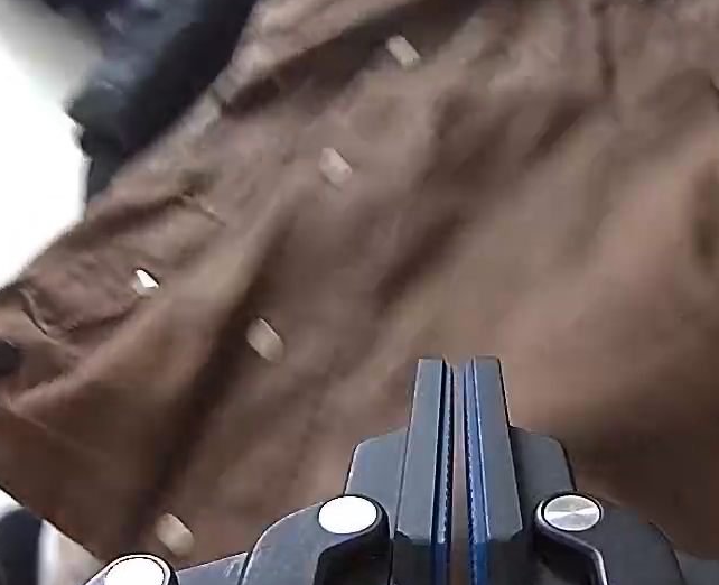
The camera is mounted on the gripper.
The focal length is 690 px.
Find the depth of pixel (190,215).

0.493 m

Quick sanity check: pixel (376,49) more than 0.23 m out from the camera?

yes

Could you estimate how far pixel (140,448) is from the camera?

0.359 m

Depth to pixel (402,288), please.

0.315 m

